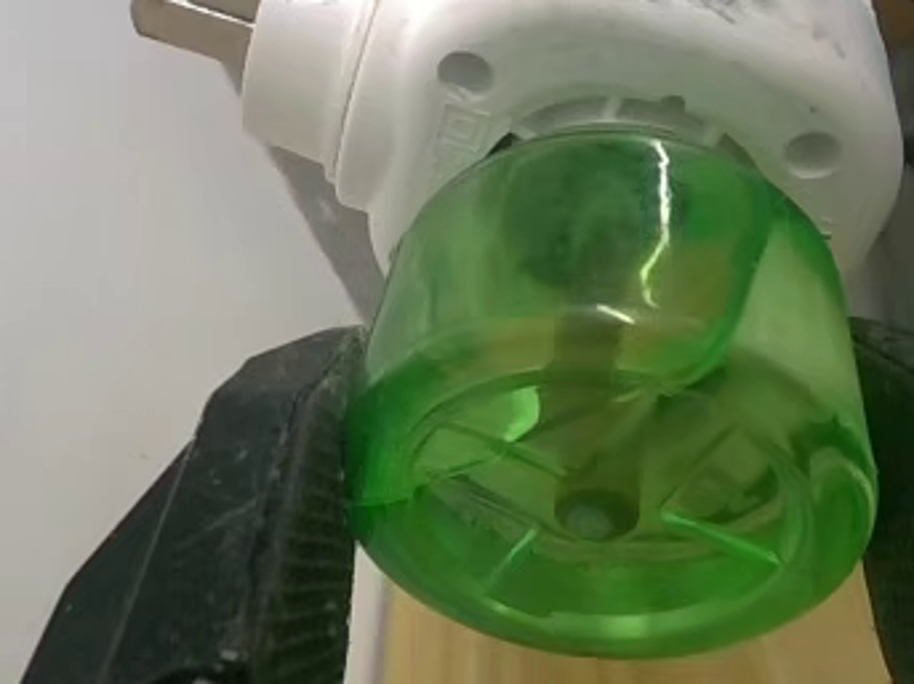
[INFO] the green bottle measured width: 0.040 m
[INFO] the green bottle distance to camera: 0.082 m
